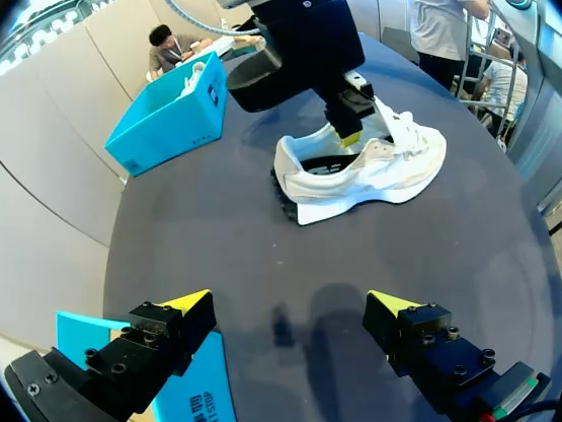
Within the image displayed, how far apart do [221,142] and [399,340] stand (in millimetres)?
491

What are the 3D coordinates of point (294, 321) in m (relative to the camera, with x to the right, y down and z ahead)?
(0.016, 0.140, 0.248)

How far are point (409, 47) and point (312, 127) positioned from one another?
1379 mm

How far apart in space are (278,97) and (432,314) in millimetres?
165

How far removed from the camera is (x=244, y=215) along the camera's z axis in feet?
1.142

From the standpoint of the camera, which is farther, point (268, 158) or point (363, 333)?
point (268, 158)

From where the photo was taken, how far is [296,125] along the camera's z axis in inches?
17.00

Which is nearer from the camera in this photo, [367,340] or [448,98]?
[367,340]

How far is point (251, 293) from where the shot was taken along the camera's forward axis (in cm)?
28.0

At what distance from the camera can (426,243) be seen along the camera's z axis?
249 mm

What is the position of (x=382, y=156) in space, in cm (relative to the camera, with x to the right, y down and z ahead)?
(11.9, -6.4, 22.7)

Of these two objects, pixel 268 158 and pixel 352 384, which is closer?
pixel 352 384

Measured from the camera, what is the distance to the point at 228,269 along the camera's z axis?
1.008ft

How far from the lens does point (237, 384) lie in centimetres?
21.6

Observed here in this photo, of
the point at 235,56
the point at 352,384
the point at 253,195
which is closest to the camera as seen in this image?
the point at 352,384

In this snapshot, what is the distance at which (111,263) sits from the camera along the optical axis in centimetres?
38.1

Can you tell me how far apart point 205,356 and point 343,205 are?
273mm

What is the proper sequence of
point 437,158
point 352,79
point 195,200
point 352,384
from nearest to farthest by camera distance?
point 352,79
point 352,384
point 437,158
point 195,200

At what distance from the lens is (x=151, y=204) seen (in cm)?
43.1

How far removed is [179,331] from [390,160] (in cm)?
26.5

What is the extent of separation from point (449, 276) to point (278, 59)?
1.045 feet

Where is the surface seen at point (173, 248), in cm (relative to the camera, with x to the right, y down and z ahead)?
(-19.6, 6.7, 35.2)

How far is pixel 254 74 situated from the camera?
0.462 feet
